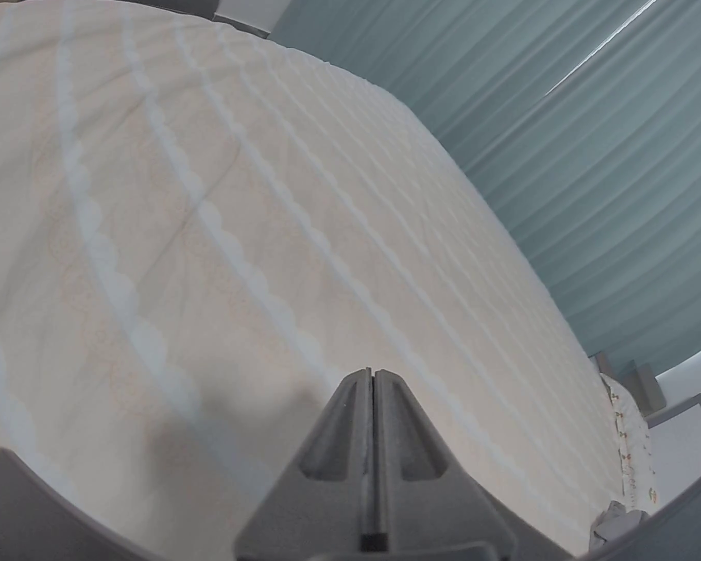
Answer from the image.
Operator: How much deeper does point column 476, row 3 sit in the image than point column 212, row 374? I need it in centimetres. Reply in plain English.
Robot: Just about 63cm.
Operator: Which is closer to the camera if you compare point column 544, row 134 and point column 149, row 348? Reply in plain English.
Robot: Should be point column 149, row 348.
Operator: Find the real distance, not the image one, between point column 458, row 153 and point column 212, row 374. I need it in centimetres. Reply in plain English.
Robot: That's roughly 136cm.
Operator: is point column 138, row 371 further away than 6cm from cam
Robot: yes
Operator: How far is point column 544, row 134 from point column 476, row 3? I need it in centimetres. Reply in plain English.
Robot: That's roughly 74cm.
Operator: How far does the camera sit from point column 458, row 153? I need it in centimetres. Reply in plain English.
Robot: Looks like 115cm.
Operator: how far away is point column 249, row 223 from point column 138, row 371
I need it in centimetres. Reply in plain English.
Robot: ~12cm
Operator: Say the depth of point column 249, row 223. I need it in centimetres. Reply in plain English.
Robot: Depth: 19cm.
